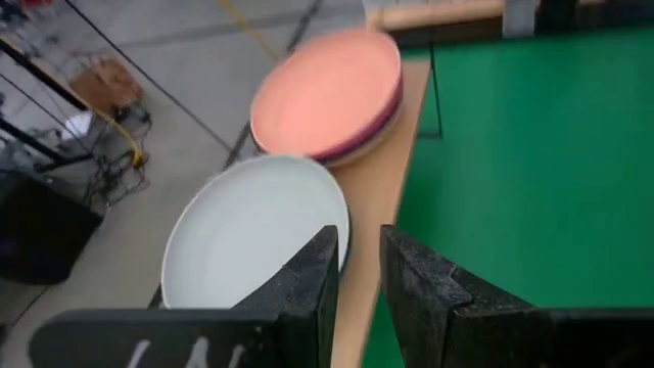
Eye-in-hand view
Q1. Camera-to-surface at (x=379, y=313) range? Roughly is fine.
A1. 0.43 meters

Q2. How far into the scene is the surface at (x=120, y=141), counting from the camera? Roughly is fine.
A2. 2.53 meters

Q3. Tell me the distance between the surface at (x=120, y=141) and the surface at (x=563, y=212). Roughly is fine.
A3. 2.87 meters

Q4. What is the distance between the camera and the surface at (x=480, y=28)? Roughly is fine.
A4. 0.64 meters

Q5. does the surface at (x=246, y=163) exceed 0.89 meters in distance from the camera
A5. No

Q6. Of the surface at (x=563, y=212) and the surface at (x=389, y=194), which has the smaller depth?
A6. The surface at (x=389, y=194)

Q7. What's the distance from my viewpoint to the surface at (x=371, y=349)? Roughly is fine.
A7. 0.41 meters

